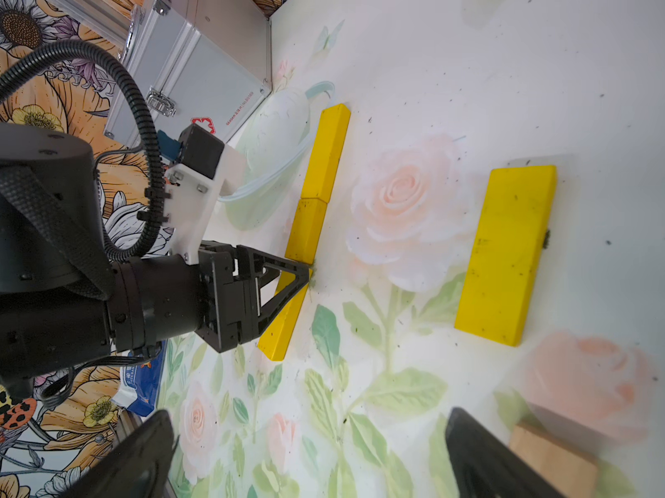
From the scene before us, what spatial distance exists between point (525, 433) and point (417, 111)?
21.7 centimetres

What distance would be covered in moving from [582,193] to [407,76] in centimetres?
16.6

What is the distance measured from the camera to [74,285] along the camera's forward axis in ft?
0.461

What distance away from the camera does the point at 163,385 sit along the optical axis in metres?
0.447

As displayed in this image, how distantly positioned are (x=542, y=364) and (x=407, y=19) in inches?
11.31

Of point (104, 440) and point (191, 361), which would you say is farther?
point (104, 440)

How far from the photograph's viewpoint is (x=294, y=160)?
1.137 ft

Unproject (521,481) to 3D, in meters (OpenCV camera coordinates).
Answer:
(0.042, 0.049, 0.065)

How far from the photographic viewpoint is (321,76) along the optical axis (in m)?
0.350

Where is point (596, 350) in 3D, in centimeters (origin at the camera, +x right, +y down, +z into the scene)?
(12.4, 4.5, 14.2)

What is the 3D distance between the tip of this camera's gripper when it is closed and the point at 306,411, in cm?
16.9

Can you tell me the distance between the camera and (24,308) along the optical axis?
13.0cm

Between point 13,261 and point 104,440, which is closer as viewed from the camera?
point 13,261

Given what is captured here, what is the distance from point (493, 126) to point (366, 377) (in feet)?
0.612

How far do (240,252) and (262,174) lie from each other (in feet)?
0.707

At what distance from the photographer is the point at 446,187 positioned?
0.689ft

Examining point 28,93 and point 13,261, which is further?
point 28,93

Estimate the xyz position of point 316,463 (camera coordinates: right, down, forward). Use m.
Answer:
(-0.014, 0.165, 0.223)

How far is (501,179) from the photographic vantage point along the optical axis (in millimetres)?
175

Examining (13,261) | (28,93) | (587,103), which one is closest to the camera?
(13,261)

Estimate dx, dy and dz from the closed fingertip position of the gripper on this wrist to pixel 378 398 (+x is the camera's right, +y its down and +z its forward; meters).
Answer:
(0.040, 0.047, 0.110)

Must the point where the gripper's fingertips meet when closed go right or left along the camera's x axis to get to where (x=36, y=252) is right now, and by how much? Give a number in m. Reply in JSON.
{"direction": "left", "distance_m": 0.130}

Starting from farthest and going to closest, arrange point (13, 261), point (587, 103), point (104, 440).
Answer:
point (104, 440) → point (587, 103) → point (13, 261)

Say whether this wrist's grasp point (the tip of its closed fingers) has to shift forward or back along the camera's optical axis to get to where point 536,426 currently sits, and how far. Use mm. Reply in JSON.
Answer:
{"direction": "forward", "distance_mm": 54}

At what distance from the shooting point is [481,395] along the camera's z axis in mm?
165

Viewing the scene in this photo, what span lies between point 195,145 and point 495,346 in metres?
0.228

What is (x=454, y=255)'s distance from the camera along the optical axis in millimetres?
194
